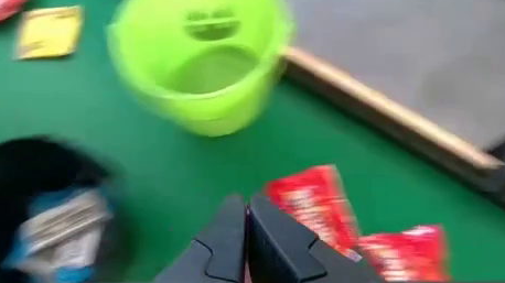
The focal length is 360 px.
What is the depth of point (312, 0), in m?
1.514
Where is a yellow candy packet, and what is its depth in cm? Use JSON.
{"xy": [50, 28], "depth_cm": 47.4}
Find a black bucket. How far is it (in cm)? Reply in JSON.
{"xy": [28, 167], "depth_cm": 31.8}
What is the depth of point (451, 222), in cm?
33.2
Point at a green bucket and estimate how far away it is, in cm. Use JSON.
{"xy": [202, 26], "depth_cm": 39.4}
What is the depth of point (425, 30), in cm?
139.5
